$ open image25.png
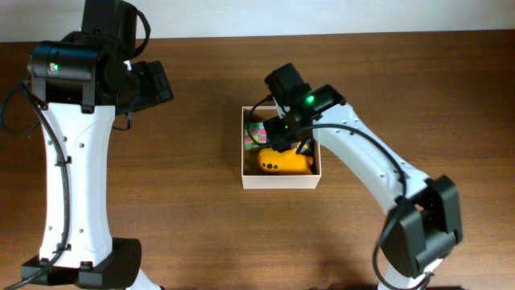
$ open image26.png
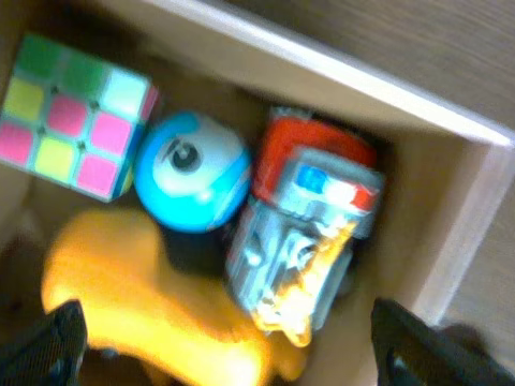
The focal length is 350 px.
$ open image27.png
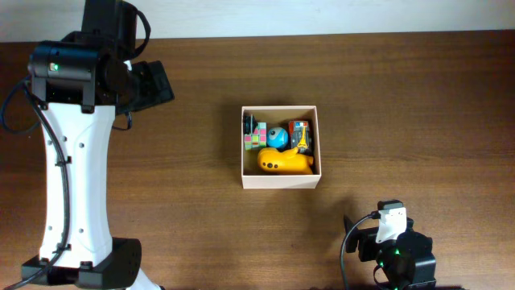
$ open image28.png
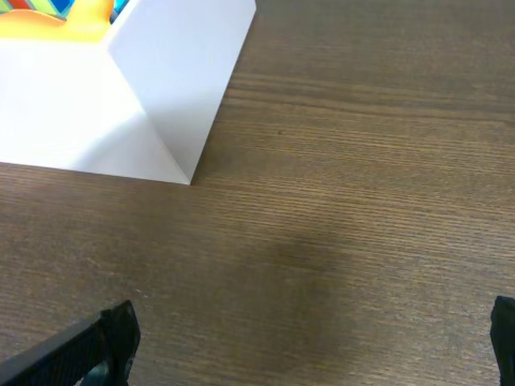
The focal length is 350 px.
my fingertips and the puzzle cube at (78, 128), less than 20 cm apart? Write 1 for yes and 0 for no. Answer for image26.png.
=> 1
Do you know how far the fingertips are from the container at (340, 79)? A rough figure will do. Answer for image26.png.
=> Close to 9 cm.
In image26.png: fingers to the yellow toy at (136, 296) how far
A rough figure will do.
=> It measures 8 cm.
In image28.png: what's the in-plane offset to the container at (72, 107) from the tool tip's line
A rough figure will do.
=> That's 12 cm to the left and 4 cm up.
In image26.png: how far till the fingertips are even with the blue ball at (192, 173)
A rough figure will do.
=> Approx. 8 cm.
